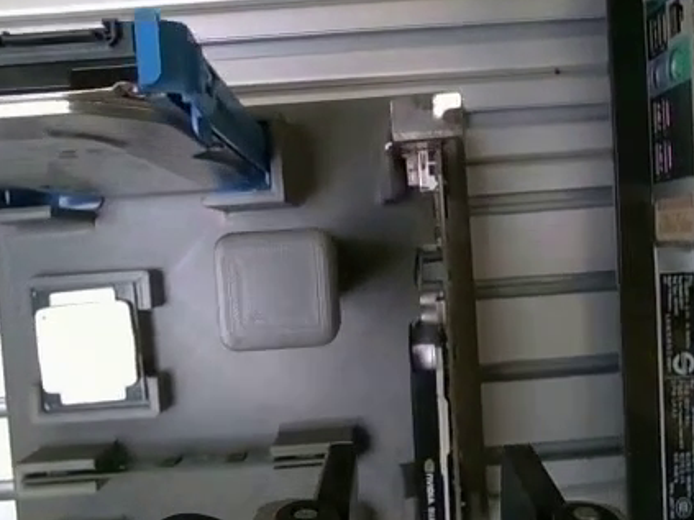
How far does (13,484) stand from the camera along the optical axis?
1.021 ft

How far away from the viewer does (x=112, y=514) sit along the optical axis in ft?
0.980

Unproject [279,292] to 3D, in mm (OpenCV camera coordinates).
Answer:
(-16, 8, 157)

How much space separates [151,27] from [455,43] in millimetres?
190

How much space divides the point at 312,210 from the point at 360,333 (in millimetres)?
61

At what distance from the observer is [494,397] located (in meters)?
0.298

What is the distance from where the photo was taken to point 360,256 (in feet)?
0.982

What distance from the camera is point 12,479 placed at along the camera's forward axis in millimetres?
311

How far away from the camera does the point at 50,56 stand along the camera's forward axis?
0.149m

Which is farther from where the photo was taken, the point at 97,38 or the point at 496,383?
the point at 496,383

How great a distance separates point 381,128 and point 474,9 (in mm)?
70

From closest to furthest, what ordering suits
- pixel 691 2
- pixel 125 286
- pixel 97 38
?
pixel 97 38, pixel 691 2, pixel 125 286

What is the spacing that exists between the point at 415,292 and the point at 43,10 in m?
0.217

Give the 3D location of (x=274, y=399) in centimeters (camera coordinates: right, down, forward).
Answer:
(-3.3, 6.5, 30.1)

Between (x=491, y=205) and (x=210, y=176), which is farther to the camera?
(x=491, y=205)

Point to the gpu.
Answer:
(445,338)

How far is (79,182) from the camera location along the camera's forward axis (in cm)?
25.5

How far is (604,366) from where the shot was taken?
295mm
